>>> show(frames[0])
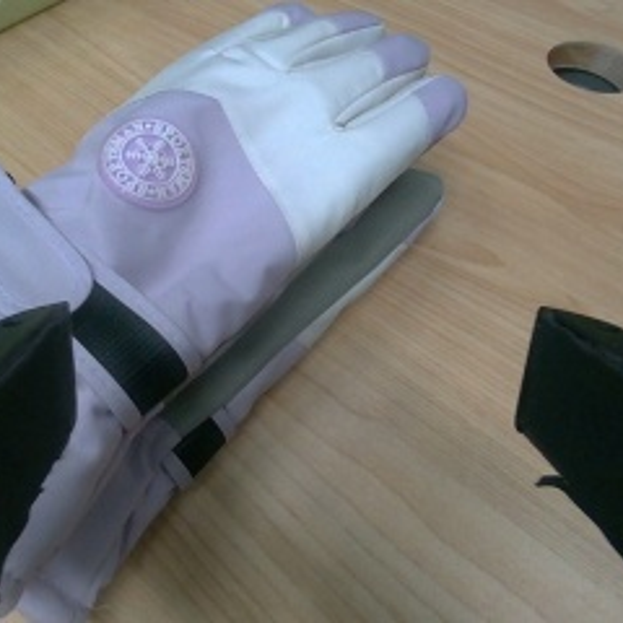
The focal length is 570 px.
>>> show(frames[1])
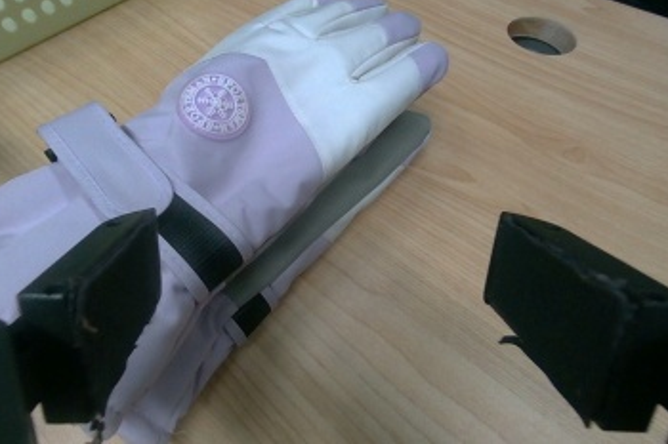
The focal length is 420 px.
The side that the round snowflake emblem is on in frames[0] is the left.
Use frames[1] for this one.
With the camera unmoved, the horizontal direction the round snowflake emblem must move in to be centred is right.
